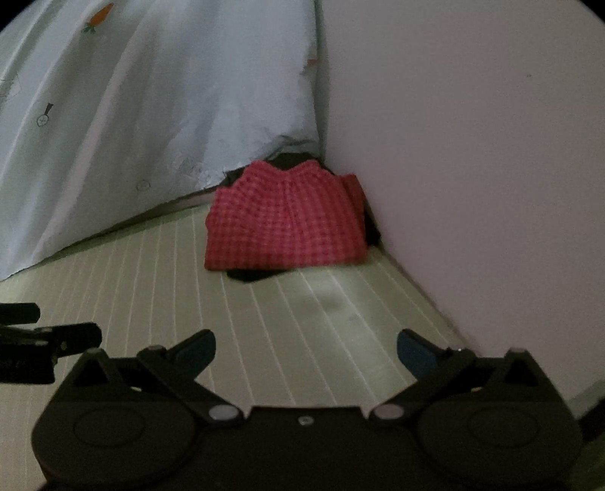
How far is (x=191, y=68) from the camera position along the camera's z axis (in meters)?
0.398

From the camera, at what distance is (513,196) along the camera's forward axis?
19.4cm

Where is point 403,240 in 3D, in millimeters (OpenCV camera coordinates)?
(138, -34, 392)

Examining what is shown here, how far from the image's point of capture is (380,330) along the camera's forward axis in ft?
1.083

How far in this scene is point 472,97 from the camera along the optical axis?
0.195 m

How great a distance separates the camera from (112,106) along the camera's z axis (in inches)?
14.57

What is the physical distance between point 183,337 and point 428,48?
45.0cm

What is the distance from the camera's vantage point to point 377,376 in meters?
0.281

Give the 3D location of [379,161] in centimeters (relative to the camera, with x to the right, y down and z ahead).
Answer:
(10.7, -15.3, 39.3)

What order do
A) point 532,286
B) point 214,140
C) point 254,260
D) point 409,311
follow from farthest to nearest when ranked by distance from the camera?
point 214,140
point 254,260
point 409,311
point 532,286

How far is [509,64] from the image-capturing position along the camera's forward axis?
13.8cm

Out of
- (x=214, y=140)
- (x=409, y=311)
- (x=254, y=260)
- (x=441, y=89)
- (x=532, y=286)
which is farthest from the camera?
(x=214, y=140)

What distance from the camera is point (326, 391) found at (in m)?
0.271

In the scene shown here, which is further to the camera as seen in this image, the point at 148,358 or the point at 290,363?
the point at 290,363

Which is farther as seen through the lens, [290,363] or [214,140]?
[214,140]

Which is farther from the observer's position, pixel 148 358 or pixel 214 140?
pixel 214 140

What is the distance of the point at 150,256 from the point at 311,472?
1.733 feet

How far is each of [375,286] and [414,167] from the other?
17.3cm

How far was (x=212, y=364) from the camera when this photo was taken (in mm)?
298

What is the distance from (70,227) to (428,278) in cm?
71.8

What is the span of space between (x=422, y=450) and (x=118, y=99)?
603 millimetres

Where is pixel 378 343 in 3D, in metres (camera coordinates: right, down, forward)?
(0.082, 0.094, 0.315)

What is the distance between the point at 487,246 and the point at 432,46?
0.718 feet
